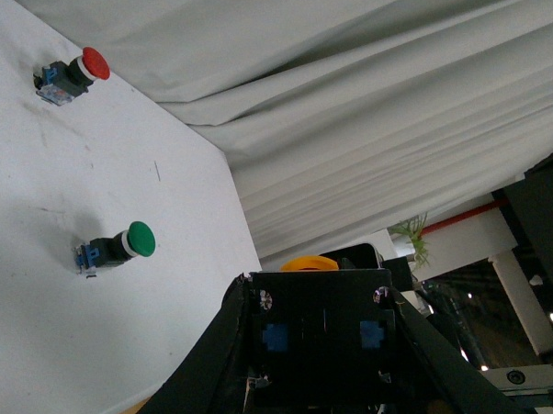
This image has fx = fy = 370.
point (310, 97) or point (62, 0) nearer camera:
point (62, 0)
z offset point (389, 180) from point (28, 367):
1095 millimetres
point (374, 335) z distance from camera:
82 millimetres
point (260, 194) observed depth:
1102 millimetres
